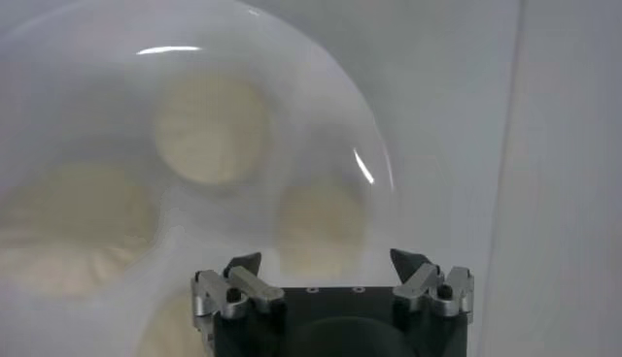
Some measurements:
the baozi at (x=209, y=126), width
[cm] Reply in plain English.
In reality, the baozi at (x=209, y=126) is 8.2 centimeters wide.
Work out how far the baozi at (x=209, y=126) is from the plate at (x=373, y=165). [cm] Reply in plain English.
The actual distance between the baozi at (x=209, y=126) and the plate at (x=373, y=165) is close to 14.0 centimeters.
